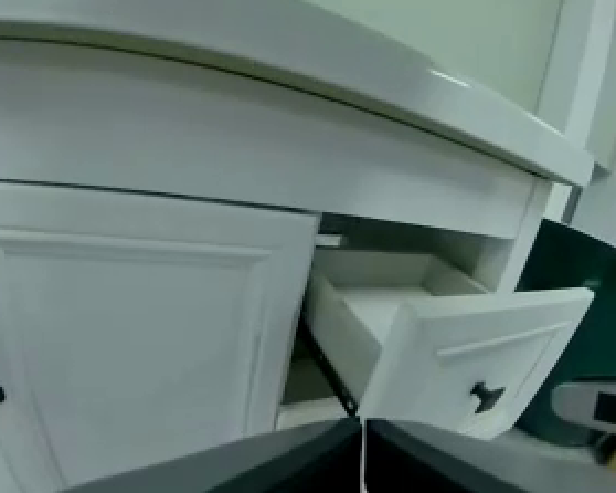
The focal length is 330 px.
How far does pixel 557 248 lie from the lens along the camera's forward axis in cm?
68.1

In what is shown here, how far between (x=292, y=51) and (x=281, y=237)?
146 mm

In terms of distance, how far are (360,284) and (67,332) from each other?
0.360 metres

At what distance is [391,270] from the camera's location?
0.499 m

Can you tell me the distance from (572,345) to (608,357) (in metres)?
0.103

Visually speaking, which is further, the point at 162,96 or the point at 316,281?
the point at 316,281

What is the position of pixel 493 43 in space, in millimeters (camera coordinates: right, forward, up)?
(672, 1026, 779)

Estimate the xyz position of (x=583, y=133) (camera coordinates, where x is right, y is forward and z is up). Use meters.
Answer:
(1.203, 1.141, 0.519)

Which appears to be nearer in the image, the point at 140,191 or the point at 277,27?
the point at 277,27

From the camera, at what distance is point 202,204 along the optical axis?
0.253 m

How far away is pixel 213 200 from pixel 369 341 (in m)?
0.168

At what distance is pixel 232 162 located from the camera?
0.821ft

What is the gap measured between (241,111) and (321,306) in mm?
192

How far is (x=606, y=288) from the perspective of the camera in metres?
0.606

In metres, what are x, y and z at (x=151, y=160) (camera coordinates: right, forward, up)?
(-0.112, 0.229, 0.061)

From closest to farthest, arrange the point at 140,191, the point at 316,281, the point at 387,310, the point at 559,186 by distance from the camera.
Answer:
1. the point at 140,191
2. the point at 316,281
3. the point at 387,310
4. the point at 559,186

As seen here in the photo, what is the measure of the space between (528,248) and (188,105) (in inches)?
18.17

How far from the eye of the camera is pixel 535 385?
33.9cm

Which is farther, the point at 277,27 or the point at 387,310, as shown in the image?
the point at 387,310

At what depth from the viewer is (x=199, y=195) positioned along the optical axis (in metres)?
0.251

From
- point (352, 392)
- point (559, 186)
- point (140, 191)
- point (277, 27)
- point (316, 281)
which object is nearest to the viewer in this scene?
point (277, 27)

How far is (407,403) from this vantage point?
0.219 meters

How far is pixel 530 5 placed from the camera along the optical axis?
1.010 meters
